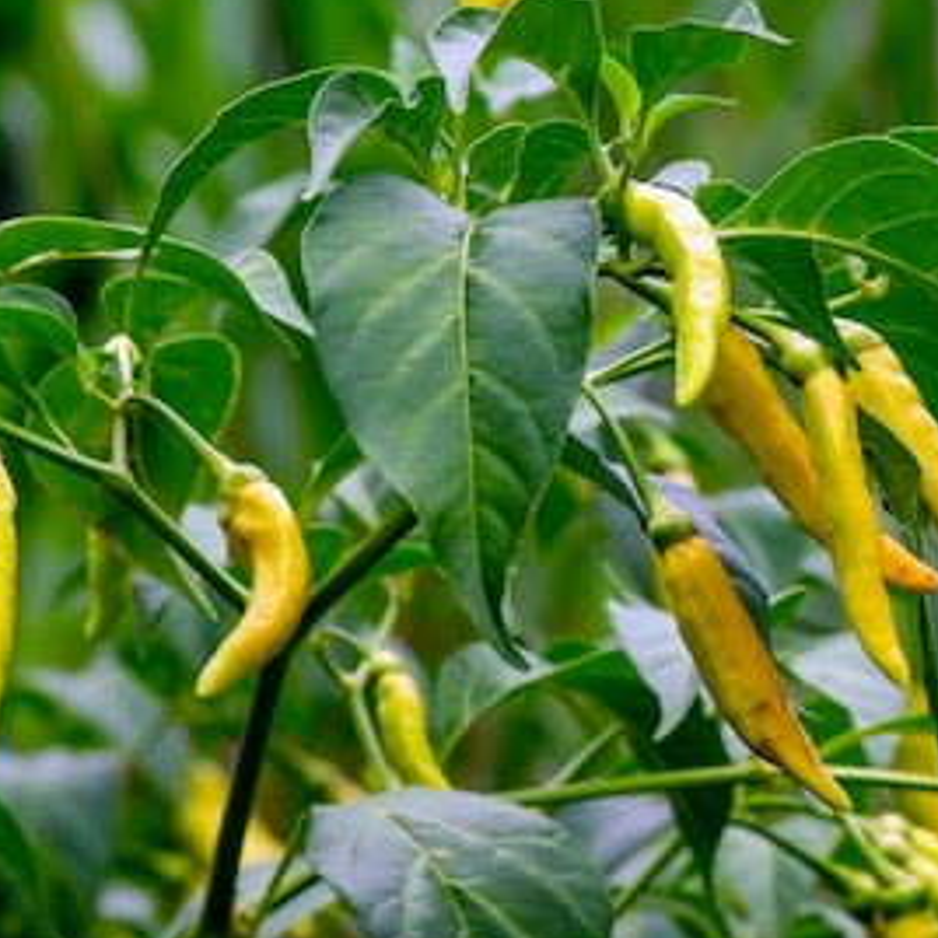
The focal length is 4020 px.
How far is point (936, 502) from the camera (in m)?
0.638
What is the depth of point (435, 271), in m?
0.586
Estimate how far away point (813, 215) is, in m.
0.620
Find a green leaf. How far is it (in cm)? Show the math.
Position in the image: (456, 358)
Edge pixels: (425, 190), (509, 652)
Size in the image = sqrt((509 - 425)^2 + (652 - 190)^2) = 470 px
Physical size: about 6.7 cm
Depth = focal length * physical size / size in the image = 4020 * 6.7 / 470 = 57.3 cm
